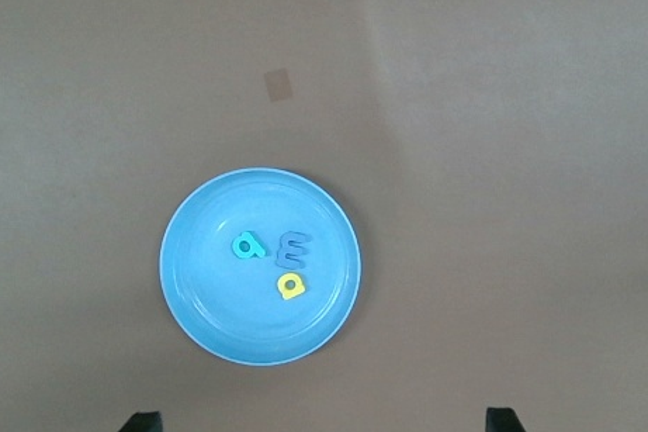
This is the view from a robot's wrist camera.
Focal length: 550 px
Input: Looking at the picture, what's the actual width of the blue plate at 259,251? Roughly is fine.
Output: 20 cm
